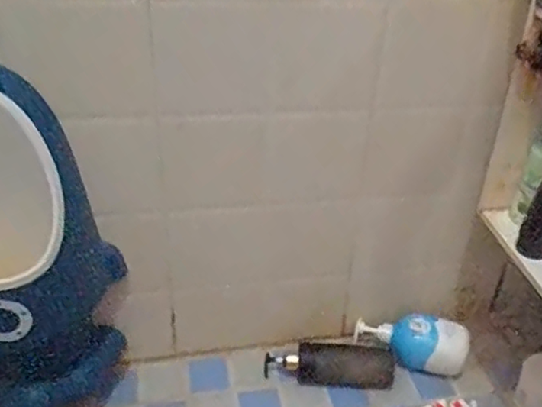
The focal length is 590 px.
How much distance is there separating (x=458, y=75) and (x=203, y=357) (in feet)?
2.110

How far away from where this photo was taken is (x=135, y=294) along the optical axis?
100.0cm

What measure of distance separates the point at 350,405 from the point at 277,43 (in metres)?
0.604

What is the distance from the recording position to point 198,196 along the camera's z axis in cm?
93.9

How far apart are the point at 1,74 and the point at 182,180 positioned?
28.8cm

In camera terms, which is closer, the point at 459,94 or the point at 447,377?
the point at 459,94

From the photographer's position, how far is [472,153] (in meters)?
0.991

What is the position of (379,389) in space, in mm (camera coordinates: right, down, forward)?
(188, 323, 1017)

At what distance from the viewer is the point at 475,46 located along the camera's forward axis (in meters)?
0.887

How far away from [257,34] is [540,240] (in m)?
0.487

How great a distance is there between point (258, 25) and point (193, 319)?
51.3cm

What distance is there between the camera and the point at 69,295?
0.964 m

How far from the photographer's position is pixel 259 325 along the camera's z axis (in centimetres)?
107.7

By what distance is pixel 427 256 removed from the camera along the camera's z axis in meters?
1.074

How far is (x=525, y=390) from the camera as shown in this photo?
999 millimetres

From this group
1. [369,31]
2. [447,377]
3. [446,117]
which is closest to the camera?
[369,31]

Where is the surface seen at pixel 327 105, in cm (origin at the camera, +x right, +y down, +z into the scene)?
(8.5, -14.7, 90.1)

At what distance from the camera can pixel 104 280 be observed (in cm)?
97.3

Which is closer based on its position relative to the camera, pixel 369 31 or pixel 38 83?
pixel 369 31

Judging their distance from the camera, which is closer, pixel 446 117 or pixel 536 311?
pixel 446 117

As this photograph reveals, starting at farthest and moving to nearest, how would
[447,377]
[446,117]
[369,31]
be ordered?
[447,377] > [446,117] > [369,31]

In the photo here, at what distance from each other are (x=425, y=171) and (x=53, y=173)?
1.952ft

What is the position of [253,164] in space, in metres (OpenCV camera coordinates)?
(-0.027, -0.060, 0.933)
